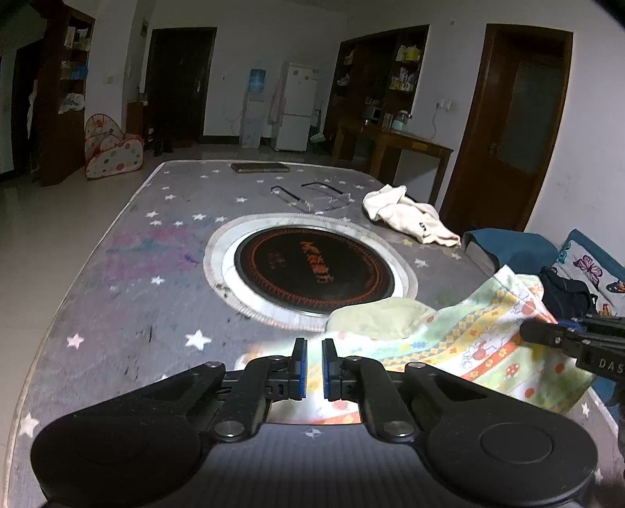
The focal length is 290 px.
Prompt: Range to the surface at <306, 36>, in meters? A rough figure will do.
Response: 3.47 m

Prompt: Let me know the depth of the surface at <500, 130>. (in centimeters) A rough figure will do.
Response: 188 cm

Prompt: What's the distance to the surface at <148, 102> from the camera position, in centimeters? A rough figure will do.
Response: 335 cm

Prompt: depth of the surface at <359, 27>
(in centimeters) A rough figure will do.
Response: 319 cm

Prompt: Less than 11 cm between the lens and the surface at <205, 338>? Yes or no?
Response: no

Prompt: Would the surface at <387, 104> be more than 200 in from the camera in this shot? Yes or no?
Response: no

